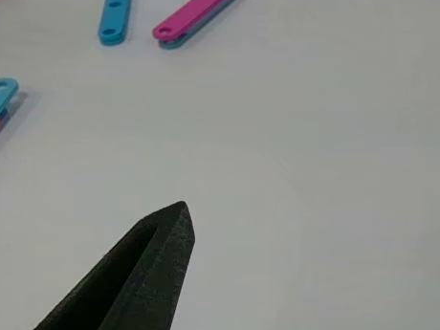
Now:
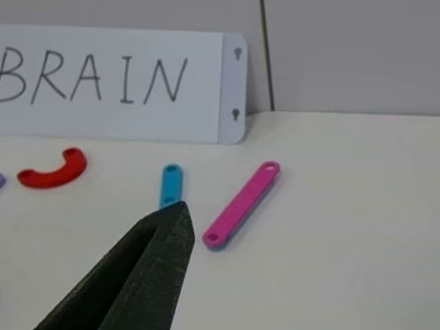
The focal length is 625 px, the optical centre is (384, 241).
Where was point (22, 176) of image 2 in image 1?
out of view
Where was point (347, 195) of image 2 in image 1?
[326, 3]
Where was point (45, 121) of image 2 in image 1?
out of view
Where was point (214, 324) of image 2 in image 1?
[164, 112]
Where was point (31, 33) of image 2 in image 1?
out of view
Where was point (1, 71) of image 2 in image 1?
out of view
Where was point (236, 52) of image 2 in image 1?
out of view
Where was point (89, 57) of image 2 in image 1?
out of view
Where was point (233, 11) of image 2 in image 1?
out of view
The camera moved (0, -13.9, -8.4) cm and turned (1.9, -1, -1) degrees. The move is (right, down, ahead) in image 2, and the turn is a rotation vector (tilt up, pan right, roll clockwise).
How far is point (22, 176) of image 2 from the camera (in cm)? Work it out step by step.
Same point in image 1: out of view, so can't triangulate
Estimated depth: about 61.9 cm
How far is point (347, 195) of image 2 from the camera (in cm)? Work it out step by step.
Same point in image 1: (326, 3)
Lens distortion: small
Without the rotation = (326, 3) rotated by (-1.9, 1, 1) degrees = (342, 26)
Disparity in y = 26 - 195 = -169 px
Pixels from centre = 26 - 241 = -215 px
Depth = (focal length * move down - pixels from centre * move ahead) / disparity = (625 * (-13.9) - (-215) * (-8.4)) / (-169) = (-8687.5 - 1806) / (-169) = -10493.5 / (-169) = 62.1 cm
